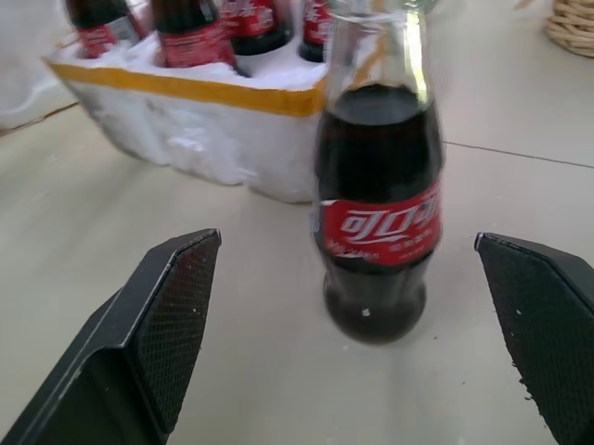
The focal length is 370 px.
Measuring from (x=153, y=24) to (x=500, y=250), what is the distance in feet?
0.839

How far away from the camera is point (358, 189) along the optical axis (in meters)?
0.124

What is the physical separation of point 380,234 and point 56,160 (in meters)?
0.385

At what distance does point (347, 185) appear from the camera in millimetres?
126

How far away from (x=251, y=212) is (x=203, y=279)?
201 mm

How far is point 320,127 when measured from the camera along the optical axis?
0.424 ft

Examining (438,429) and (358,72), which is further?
(438,429)

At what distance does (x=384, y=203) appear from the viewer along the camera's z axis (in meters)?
0.125

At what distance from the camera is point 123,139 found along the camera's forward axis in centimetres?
32.7

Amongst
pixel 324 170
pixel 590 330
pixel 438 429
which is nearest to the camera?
pixel 590 330

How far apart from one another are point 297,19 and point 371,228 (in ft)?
0.833

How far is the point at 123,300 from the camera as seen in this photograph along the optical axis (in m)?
0.064

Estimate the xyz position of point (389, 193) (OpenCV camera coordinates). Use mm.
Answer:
(33, -9, 123)

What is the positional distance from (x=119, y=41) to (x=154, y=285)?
288mm

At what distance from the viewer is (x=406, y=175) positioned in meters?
0.120

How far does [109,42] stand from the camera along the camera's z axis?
0.282 meters

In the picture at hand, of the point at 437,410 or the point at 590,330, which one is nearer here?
the point at 590,330

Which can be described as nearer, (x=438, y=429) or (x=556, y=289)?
(x=556, y=289)

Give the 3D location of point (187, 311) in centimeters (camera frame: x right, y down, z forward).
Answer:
(-2.2, 1.9, 7.7)

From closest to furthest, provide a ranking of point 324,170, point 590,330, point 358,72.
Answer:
point 590,330
point 358,72
point 324,170

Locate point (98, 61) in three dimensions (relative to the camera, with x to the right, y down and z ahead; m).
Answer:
(-0.141, -0.117, 0.266)

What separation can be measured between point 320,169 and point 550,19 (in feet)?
1.252

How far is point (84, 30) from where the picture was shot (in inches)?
10.90
